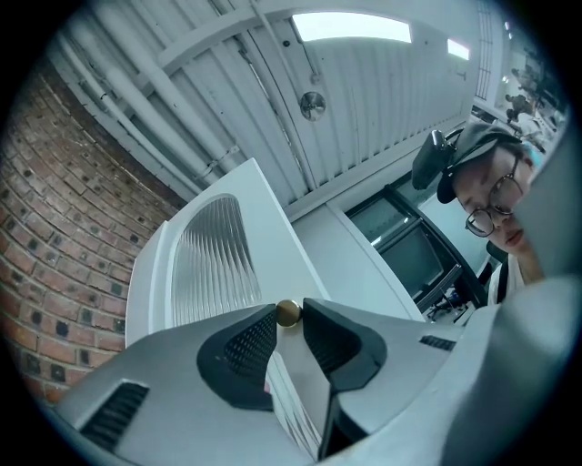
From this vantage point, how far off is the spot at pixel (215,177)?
About 0.85 meters.

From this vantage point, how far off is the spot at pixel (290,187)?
About 1.65 meters.

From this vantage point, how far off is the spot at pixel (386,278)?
About 1.09 meters.

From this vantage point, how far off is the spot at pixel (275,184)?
About 1.53 meters.

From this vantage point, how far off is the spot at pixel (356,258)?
About 1.30 meters.

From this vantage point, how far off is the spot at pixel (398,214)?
About 1.72 meters.

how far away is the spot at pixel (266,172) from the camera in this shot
About 1.38 meters.

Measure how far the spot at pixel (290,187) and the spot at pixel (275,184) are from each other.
About 0.22 meters.

